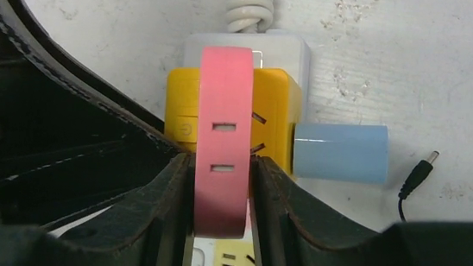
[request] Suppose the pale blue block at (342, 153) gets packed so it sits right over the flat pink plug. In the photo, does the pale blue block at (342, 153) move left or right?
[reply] left
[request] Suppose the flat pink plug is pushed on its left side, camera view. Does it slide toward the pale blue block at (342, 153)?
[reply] yes
